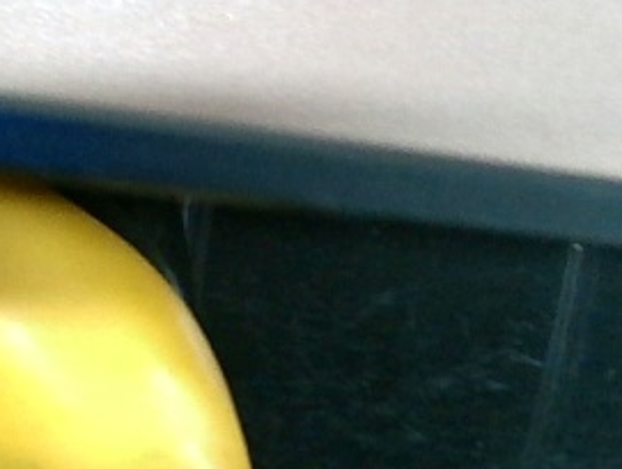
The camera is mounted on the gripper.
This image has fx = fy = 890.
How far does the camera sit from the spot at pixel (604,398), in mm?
roughly 179 mm
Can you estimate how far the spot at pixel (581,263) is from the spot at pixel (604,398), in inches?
roughly 1.1 in
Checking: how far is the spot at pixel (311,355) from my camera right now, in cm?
roughly 16.2 cm
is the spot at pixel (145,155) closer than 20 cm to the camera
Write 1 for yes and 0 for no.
1
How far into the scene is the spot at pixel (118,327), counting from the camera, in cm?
roughly 12.5 cm
